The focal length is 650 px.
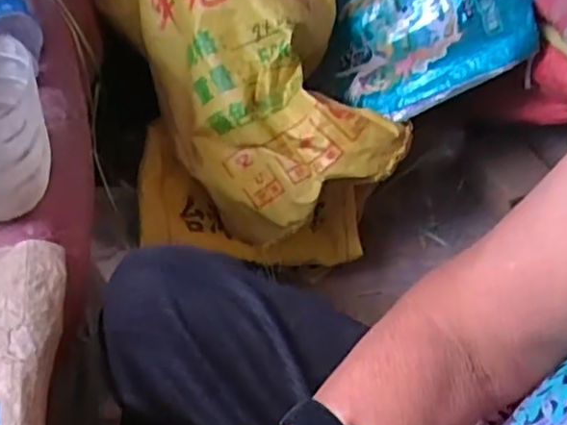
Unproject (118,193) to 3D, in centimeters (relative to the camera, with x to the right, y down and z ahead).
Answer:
(-28.3, -3.2, 108.9)

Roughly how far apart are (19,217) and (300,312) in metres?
0.277

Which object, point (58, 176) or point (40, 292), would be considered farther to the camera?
point (58, 176)

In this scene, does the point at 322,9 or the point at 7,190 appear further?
the point at 322,9

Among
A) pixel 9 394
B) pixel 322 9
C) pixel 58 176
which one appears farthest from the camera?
pixel 322 9

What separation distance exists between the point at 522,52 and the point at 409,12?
190 millimetres

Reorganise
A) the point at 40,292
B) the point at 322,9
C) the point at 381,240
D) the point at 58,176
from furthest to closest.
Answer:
the point at 381,240 > the point at 322,9 > the point at 58,176 > the point at 40,292

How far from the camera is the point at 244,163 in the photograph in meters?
0.985

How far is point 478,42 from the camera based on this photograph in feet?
3.234

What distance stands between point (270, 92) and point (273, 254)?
0.256m

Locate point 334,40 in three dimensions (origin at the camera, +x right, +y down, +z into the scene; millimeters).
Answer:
(79, -280, 1122)

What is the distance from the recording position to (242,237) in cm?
102.9

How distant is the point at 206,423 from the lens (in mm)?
517

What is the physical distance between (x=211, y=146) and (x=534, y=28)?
1.551 ft

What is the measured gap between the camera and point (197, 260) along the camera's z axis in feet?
1.726

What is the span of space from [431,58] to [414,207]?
33.7 cm

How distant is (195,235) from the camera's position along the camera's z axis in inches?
39.09

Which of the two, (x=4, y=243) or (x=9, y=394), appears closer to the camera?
(x=9, y=394)

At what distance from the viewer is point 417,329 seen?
1.232 feet

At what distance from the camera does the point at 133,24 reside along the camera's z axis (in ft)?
3.815

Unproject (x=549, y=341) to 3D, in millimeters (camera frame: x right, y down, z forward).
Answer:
(134, 67, 344)

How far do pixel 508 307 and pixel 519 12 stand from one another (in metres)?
0.750

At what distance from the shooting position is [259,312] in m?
0.507
